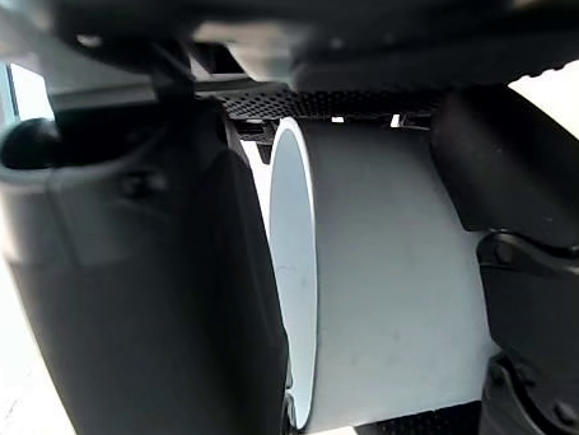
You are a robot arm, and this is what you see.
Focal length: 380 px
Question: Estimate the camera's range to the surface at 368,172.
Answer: Approximately 3.1 inches.

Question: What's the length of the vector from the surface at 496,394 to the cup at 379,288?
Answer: Approximately 1.2 inches.

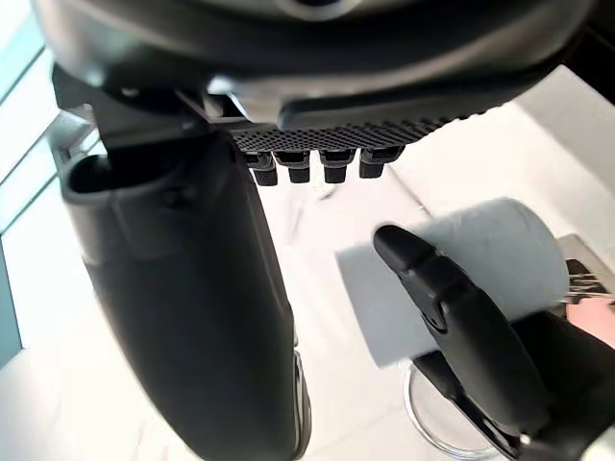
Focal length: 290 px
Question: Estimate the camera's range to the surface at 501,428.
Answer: Approximately 5.5 inches.

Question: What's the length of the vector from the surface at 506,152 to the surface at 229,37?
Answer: Approximately 13.5 inches.

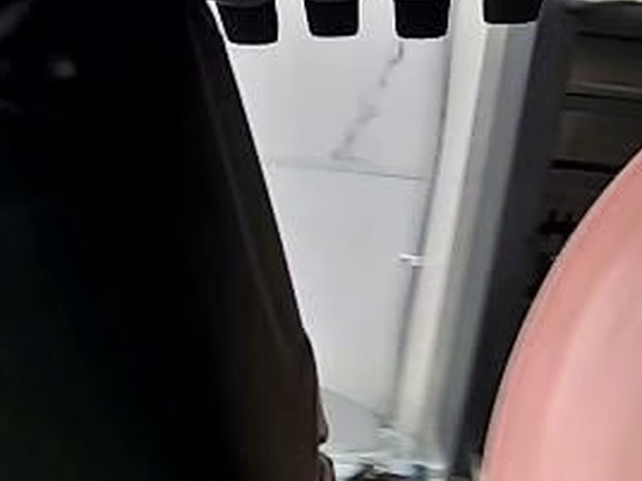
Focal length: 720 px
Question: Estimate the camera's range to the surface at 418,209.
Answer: Approximately 18.1 inches.

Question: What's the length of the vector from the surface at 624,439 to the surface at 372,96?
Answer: Approximately 10.7 inches.

